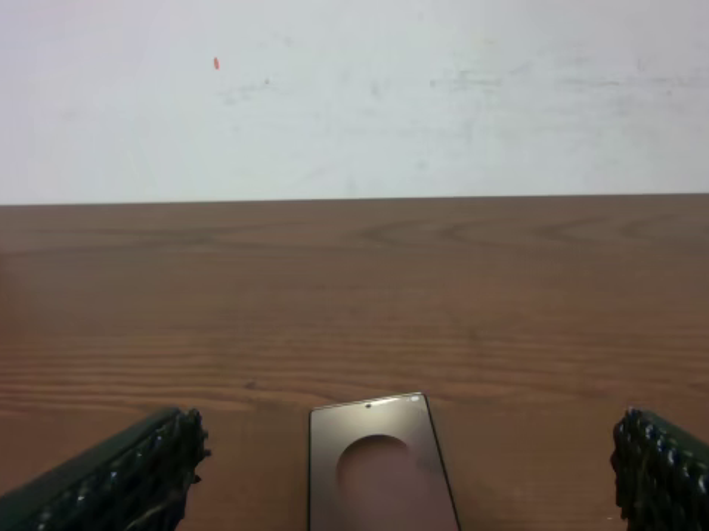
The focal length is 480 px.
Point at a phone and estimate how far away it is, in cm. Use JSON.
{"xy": [378, 480], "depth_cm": 27.1}
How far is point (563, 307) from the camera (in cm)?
40.8
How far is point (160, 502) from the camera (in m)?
0.084
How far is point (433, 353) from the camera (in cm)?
36.1
